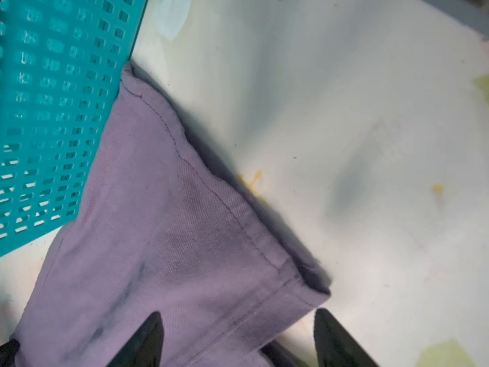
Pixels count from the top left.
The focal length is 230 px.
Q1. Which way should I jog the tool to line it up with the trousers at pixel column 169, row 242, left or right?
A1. left

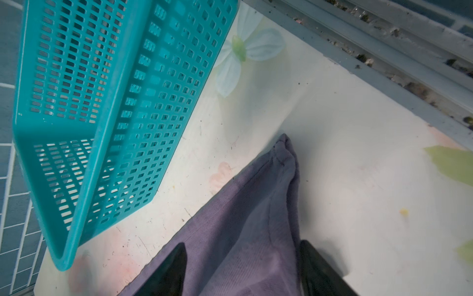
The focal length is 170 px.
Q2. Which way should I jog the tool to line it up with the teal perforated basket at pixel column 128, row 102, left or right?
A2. left

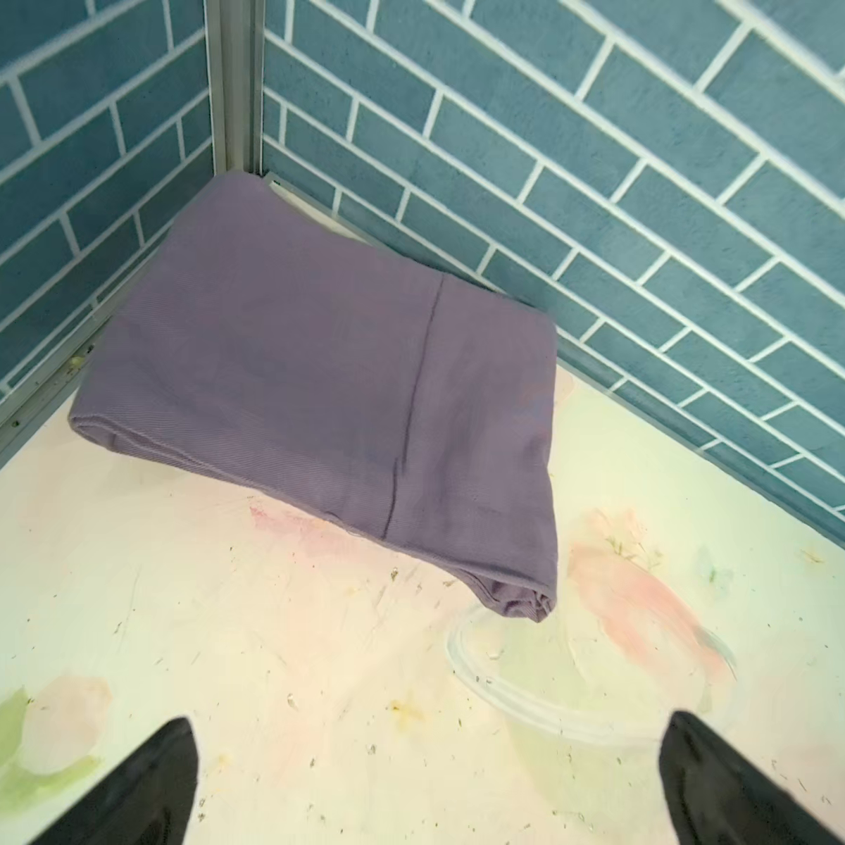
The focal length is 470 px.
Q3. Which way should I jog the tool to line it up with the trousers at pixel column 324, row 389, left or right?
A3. left

